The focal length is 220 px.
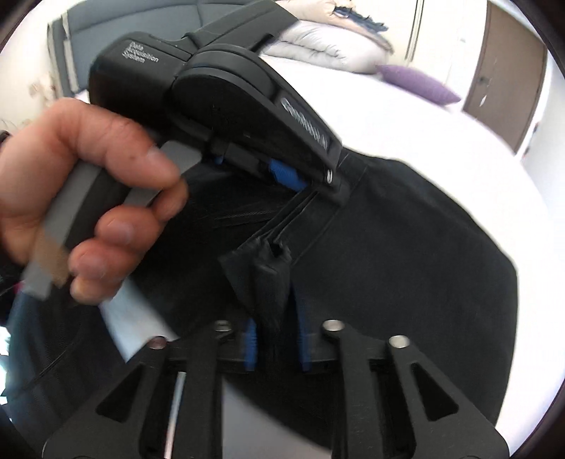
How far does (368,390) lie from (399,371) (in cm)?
1.5

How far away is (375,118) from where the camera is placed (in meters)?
0.28

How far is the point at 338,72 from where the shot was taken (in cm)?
48.3

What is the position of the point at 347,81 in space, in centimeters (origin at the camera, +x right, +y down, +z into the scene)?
(16.8, -34.4, 41.3)

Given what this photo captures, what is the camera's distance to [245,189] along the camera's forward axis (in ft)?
0.55

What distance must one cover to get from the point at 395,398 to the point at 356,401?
0.71 inches

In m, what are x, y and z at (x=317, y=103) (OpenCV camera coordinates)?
(0.062, -0.187, 0.288)

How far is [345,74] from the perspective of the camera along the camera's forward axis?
475 mm

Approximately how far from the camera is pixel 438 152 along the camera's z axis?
235 millimetres

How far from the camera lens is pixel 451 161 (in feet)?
0.74

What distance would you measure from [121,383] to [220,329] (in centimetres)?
4.5

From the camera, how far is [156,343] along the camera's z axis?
0.06m

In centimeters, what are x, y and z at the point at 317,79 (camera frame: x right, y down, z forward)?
(9.0, -32.2, 39.4)

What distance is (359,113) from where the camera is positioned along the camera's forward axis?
28.1 cm

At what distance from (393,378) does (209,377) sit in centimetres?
5.9

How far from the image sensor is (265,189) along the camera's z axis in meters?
0.17
